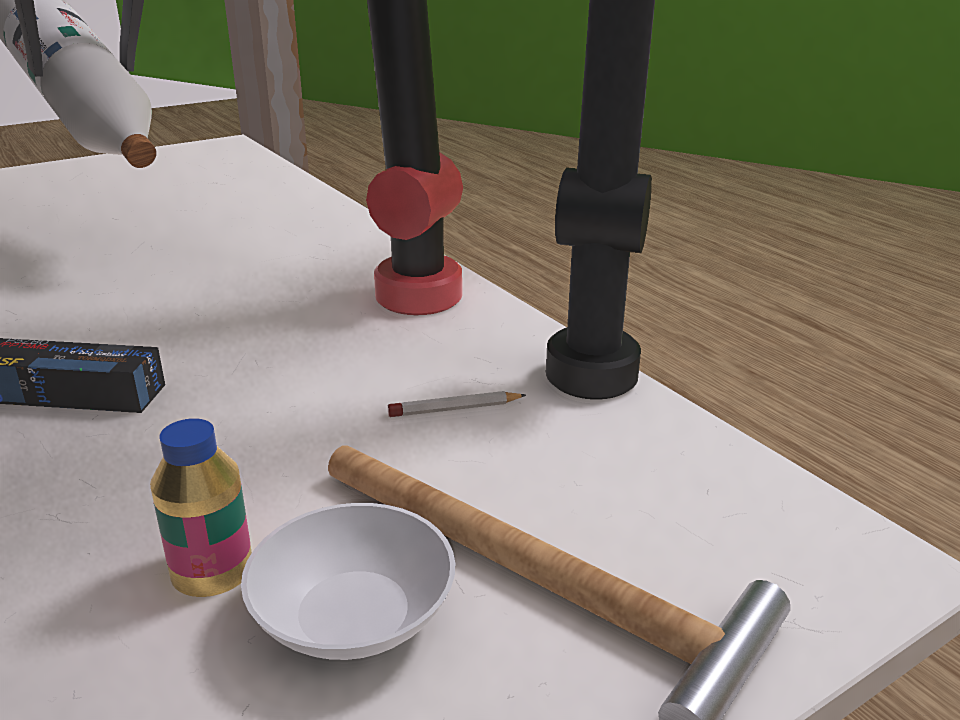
<question>Length of the straight line joining the point at (590,176) and the pencil at (451,403)? A rough figure will do.</question>
<answer>It comes to 210 millimetres.</answer>
<question>What's the 3D distance the bowl at (348,579) to the hammer at (596,590)? A rough figure will do.</question>
<answer>Roughly 151 millimetres in a straight line.</answer>
<question>distance from camera to the bottle at (200,510)? A rough figure will do.</question>
<answer>499 millimetres, roughly.</answer>
<question>What is the distance between the bottle at (200,510) and the point at (944,387), measured point to point? A rough figure will do.</question>
<answer>Roughly 2045 millimetres in a straight line.</answer>
<question>nearer the camera? the bowl at (348,579) or the point at (420,93)</question>
<answer>Pretty sure it's the bowl at (348,579).</answer>
<question>Distance of the point at (887,400) from the lens? A rough figure will do.</question>
<answer>Its depth is about 2045 millimetres.</answer>
<question>Which is at less depth: the pencil at (451,403) or the hammer at (596,590)?</question>
<answer>The hammer is nearer the lens.</answer>
